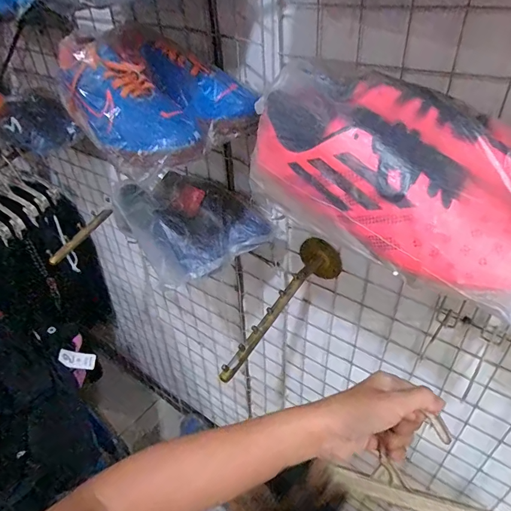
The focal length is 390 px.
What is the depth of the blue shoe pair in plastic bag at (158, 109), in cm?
45.1
